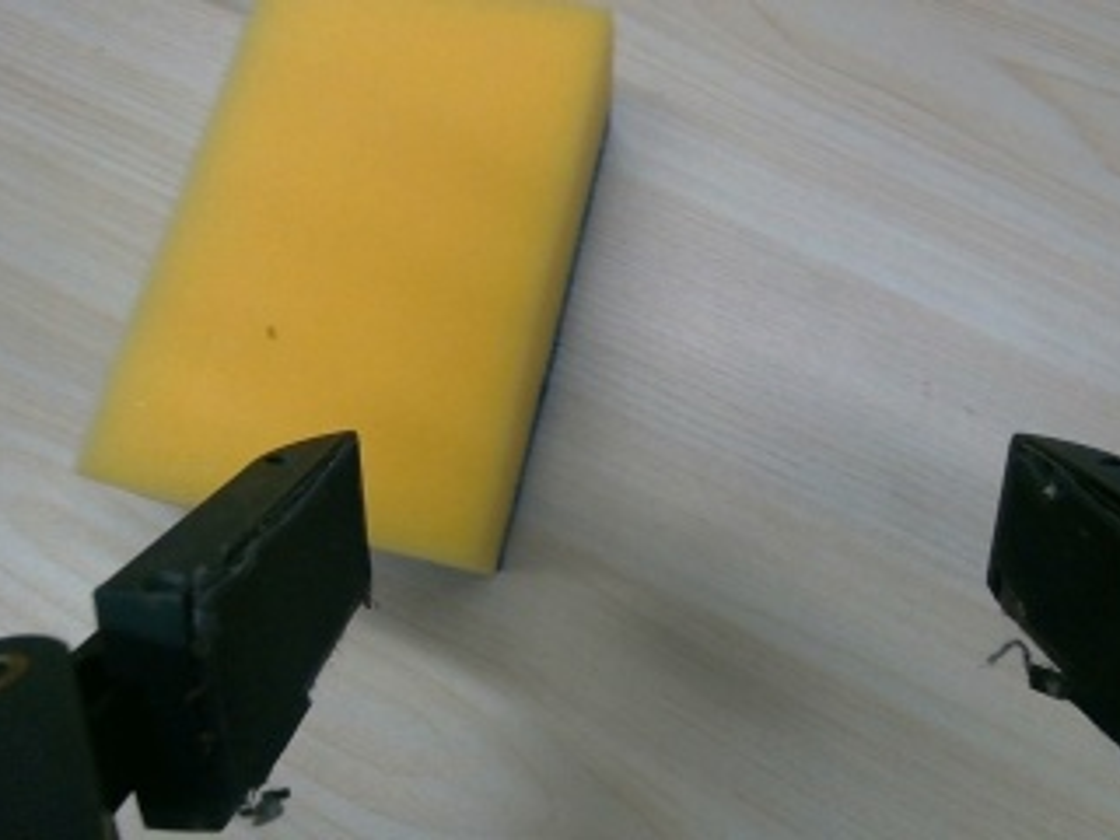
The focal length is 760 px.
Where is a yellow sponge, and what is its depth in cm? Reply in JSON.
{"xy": [351, 302], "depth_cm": 13.1}
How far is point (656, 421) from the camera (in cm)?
16.3
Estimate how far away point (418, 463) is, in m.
0.125
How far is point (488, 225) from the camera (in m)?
0.135
